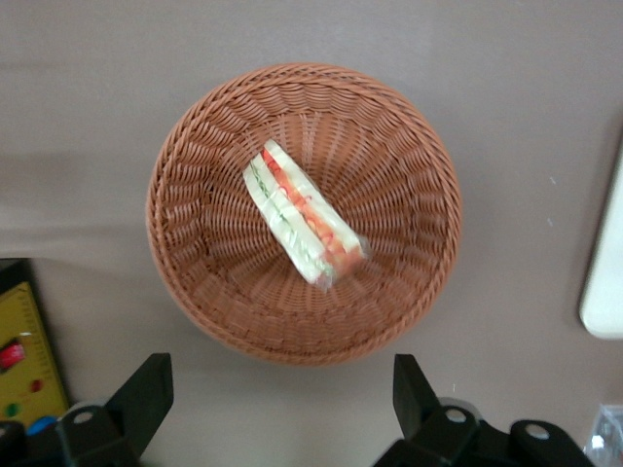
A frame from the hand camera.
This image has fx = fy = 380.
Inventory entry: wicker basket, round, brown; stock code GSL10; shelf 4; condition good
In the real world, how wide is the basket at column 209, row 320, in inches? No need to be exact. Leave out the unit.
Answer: 11
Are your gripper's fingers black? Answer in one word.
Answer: Yes
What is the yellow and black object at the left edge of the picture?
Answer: A panel with coloured buttons
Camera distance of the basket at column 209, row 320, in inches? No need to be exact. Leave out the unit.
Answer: 15
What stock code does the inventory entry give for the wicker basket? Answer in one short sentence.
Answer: The stock code for the wicker basket is GSL10.
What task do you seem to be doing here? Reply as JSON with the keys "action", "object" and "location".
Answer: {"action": "picking up or placing", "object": "wrapped sandwich", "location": "round wicker basket"}
